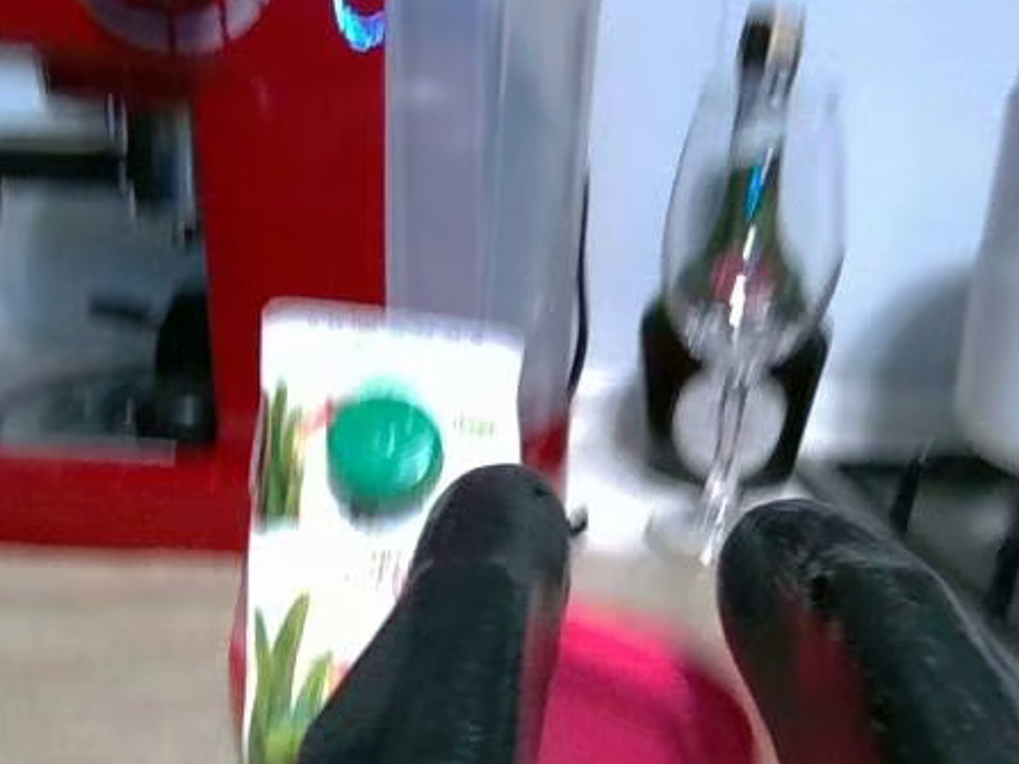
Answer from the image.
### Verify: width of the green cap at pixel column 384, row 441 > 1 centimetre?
yes

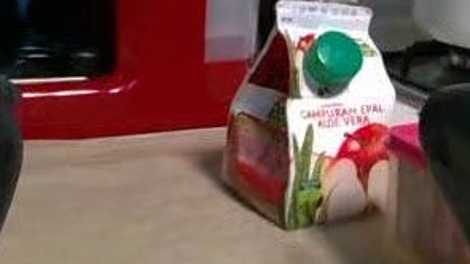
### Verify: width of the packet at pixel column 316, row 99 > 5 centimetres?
yes

